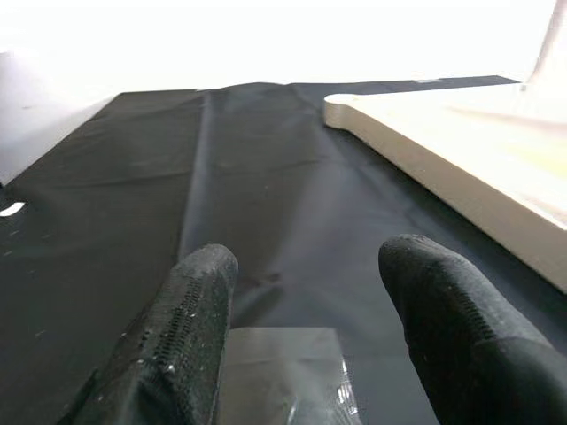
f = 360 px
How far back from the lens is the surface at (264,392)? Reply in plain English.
Maybe 16.9 centimetres.
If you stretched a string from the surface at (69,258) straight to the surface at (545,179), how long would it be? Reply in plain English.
Straight line: 40.5 centimetres.
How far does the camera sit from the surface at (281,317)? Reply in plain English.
20.8 centimetres or so.
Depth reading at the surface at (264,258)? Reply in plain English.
Close to 25.4 centimetres.
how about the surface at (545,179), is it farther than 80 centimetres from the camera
no
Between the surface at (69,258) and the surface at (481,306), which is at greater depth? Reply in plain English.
Probably the surface at (69,258).
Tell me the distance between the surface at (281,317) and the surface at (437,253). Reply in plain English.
The distance is about 14.2 centimetres.
